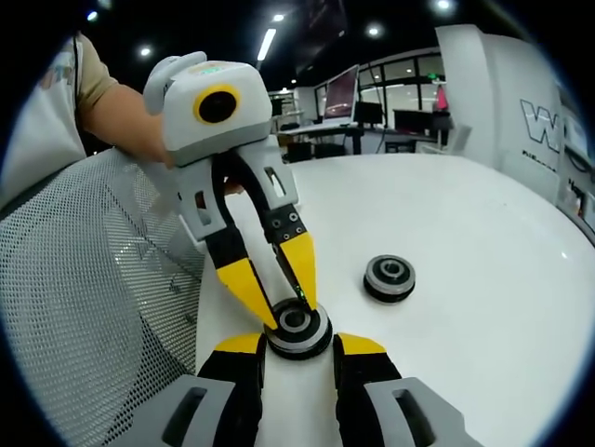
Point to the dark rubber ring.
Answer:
[297,350]

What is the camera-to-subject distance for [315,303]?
11.8 cm

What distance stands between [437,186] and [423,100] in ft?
10.98

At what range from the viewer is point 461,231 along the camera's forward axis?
20.4cm

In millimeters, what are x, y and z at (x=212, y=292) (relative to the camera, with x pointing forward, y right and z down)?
(166, -82, 53)

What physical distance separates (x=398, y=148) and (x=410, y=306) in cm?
216.6

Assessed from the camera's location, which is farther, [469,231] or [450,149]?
[450,149]

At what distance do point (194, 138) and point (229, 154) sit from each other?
39 mm

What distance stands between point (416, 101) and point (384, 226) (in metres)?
3.70

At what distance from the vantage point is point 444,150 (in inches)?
58.98

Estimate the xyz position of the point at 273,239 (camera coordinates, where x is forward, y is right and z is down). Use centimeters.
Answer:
(12.1, -1.6, 0.2)

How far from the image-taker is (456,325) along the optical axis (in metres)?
0.10

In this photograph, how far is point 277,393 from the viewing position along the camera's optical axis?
0.09m

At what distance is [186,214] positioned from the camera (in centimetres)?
11.1

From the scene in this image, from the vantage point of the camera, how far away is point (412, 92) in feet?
7.76

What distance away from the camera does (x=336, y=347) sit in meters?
0.10

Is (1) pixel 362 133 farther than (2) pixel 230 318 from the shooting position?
Yes

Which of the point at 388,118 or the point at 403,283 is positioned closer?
the point at 403,283
